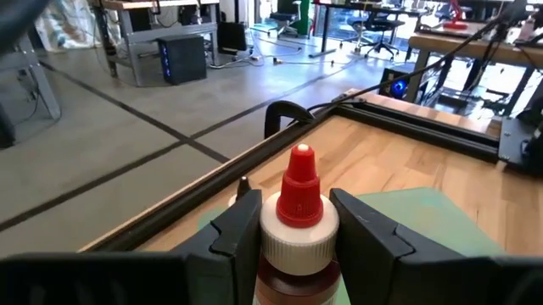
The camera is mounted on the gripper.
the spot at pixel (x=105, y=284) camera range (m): 0.04
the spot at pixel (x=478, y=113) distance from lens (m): 2.20
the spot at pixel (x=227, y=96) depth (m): 2.90
